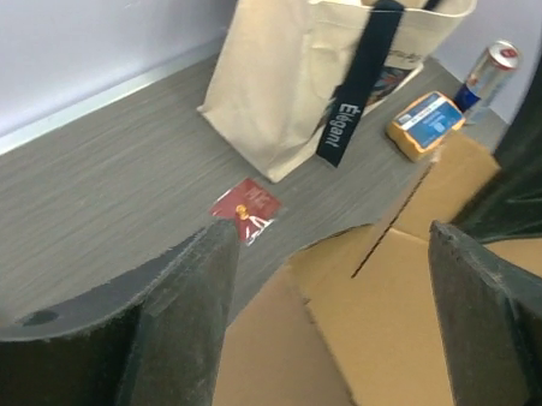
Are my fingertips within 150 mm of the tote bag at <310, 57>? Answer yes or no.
no

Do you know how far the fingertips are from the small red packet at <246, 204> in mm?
about 448 mm

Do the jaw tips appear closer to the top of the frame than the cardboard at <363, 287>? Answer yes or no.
yes

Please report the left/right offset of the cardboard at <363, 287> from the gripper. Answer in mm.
right: 14 mm

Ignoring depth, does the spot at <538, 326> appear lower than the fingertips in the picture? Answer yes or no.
yes

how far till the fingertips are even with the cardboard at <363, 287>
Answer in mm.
about 28 mm

